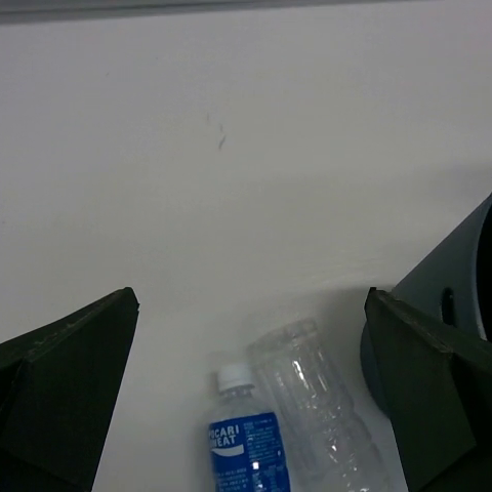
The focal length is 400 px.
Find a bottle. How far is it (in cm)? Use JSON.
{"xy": [247, 451], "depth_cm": 31.6}
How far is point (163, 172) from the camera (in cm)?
46.0
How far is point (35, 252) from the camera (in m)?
0.419
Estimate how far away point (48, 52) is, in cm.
50.8
